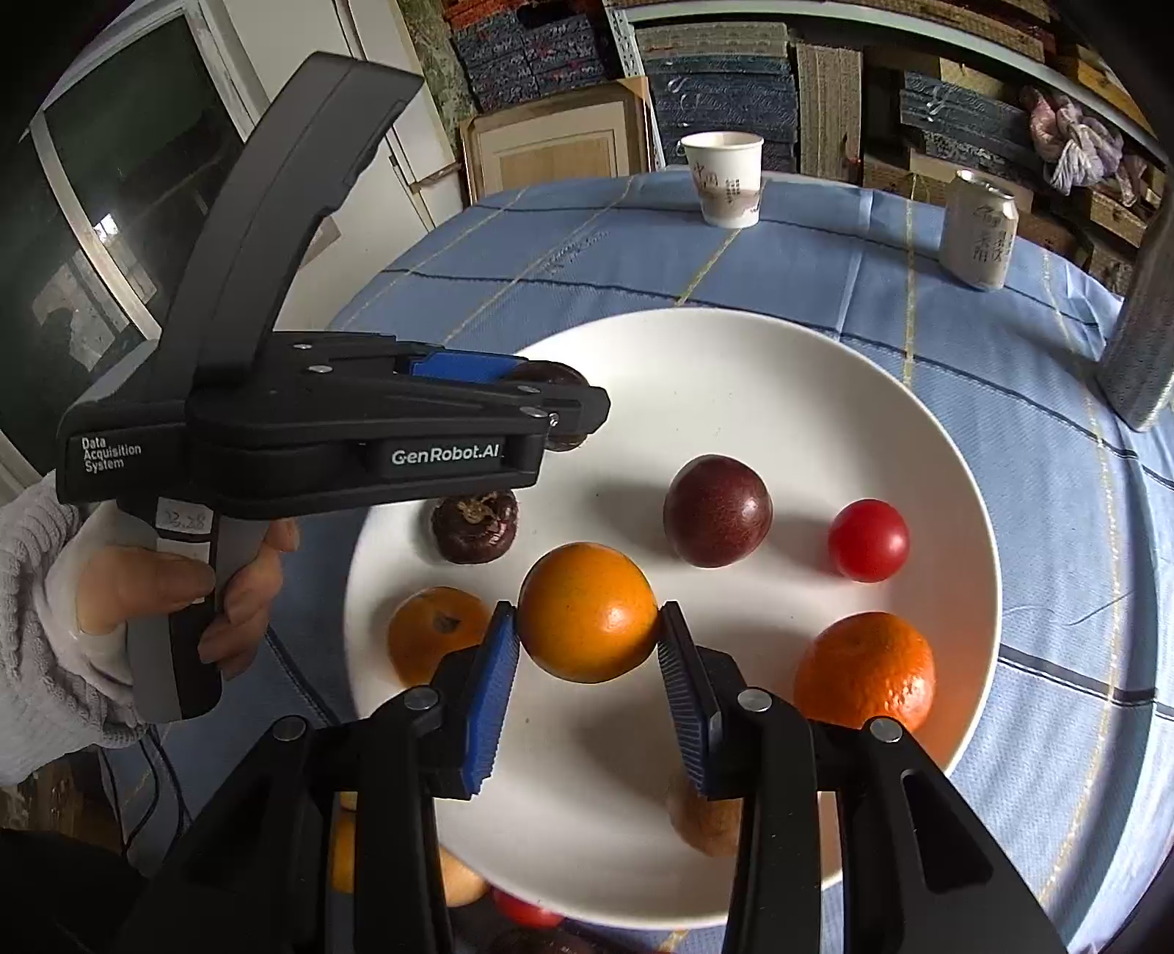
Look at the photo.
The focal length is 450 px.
How wide is the purple plum, so I know how far to open the claw, in millimeters?
It's about 39 millimetres across.
The smooth orange is how far from the camera, in millimeters?
104 millimetres.
width check, the smooth orange vs 20 millimetres: is it wider
Reply YES or NO.
YES
